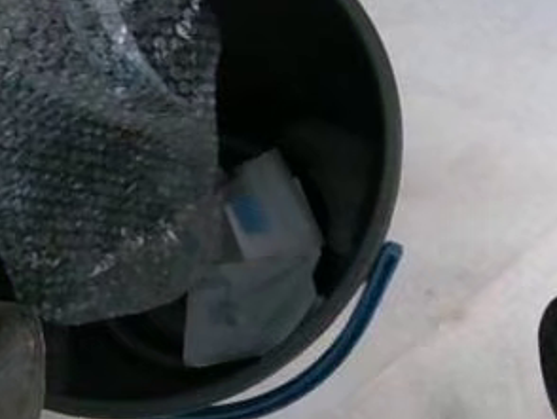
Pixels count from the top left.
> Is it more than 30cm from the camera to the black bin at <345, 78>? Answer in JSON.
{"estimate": true}
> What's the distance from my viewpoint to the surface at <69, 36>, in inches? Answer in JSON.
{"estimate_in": 17.1}
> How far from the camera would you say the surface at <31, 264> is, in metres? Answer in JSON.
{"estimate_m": 0.473}
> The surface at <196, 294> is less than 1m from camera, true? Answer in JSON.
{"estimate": true}
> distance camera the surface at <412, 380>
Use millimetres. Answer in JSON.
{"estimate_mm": 629}
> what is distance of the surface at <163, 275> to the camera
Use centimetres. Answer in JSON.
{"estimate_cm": 56.3}
